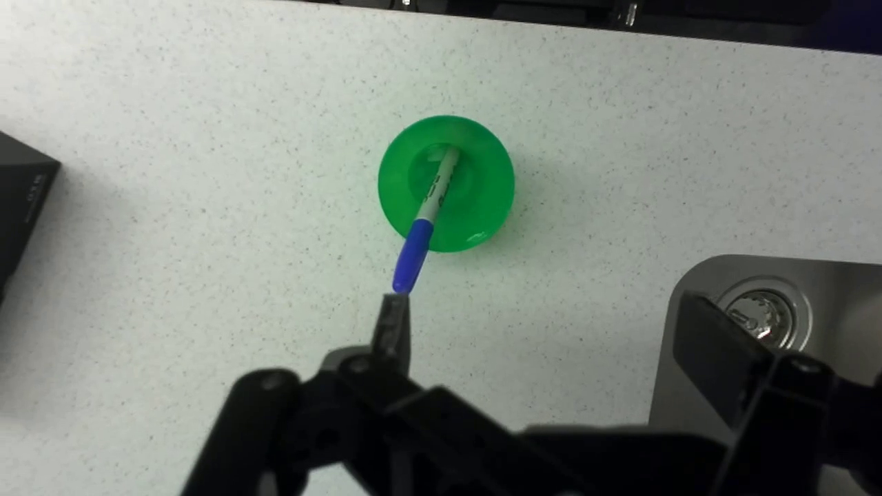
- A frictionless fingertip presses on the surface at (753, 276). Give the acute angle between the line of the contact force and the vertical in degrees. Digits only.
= 11
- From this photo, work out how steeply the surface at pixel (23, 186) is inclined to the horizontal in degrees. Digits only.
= 89
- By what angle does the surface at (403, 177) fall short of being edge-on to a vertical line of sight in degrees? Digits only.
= 30
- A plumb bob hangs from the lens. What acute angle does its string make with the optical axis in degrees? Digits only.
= 12
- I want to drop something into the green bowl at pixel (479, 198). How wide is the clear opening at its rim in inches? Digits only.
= 3
